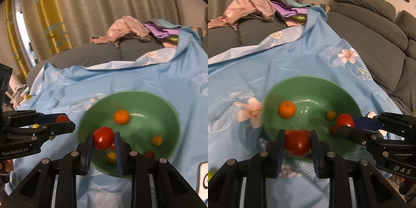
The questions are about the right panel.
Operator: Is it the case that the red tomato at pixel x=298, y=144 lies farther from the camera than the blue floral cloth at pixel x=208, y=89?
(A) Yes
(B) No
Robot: B
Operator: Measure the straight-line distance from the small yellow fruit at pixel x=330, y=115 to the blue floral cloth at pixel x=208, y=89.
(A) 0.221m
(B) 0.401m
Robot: B
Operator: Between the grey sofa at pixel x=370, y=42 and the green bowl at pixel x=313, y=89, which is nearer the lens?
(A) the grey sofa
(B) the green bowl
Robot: B
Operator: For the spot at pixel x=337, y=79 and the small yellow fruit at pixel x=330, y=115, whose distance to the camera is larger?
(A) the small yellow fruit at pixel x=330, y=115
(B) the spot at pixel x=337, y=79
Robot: B
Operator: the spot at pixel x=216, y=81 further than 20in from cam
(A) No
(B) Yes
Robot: A
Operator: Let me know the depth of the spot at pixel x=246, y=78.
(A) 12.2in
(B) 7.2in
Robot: A
